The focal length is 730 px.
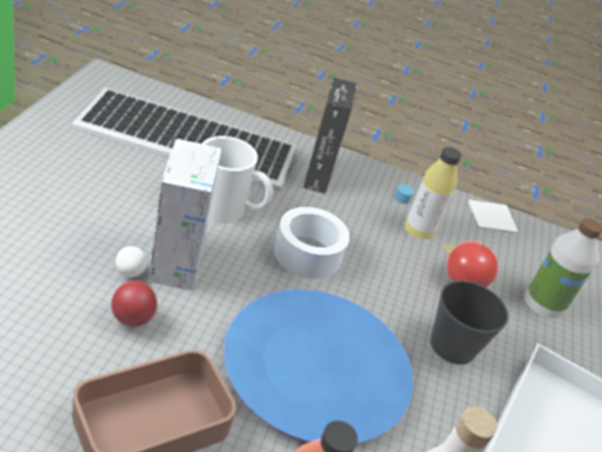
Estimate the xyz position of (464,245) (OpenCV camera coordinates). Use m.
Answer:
(0.241, 0.029, 1.084)

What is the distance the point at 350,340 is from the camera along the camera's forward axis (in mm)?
970

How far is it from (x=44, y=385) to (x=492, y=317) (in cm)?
57.3

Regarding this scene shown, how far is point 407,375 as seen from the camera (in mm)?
932

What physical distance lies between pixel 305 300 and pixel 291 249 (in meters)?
0.078

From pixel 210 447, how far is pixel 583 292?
2.187ft

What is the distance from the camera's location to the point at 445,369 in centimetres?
97.4

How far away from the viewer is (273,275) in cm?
103.7

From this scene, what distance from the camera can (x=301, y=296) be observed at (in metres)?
0.998

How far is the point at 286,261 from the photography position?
1.046 metres

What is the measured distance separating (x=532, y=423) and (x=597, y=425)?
9.2 cm

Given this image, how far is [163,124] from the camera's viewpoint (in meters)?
1.234

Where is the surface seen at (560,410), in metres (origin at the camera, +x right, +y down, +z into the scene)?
(0.335, 0.238, 0.961)

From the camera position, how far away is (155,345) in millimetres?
894
